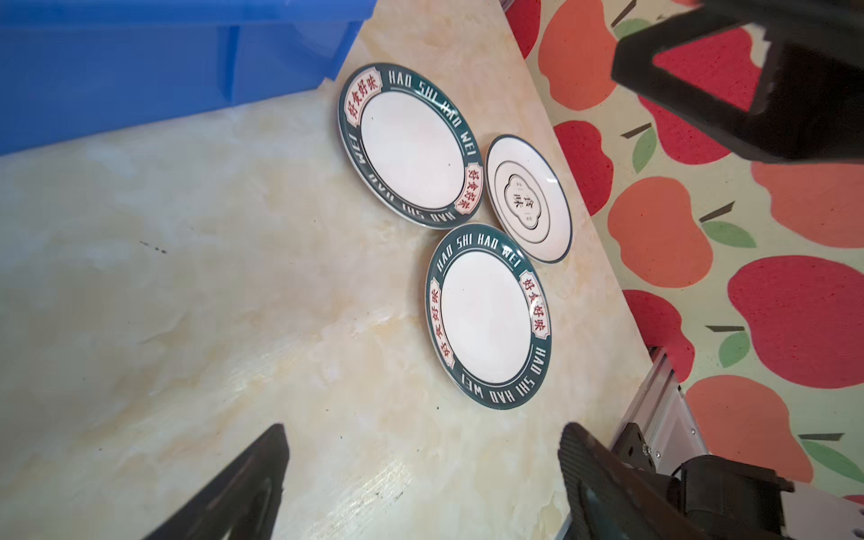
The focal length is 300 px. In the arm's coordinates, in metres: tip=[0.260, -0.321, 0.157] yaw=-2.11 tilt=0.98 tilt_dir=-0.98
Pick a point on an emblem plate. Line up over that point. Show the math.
Emblem plate: at (527, 196)
Where the gripper would land: (307, 415)
Error right in the picture ~ 0.268 m
Error up in the picture ~ 0.257 m
Picture right, in the arm's axes = (cos(yaw), sin(yaw)) = (cos(-2.11), sin(-2.11)) = (-0.513, -0.858)
Picture up, in the arm's axes = (-sin(yaw), cos(yaw)) = (0.858, -0.513)
Move = error right * picture right + error up * picture up = 0.268 * (-0.513, -0.858) + 0.257 * (0.858, -0.513) = (0.083, -0.362) m
Goal = tip + move = (0.260, -0.321) + (0.083, -0.362) = (0.343, -0.683) m
Distance to move = sqrt(0.083**2 + (-0.362)**2) = 0.371 m
Lined up before the move (within 0.02 m)? 0.371 >= 0.02, so no
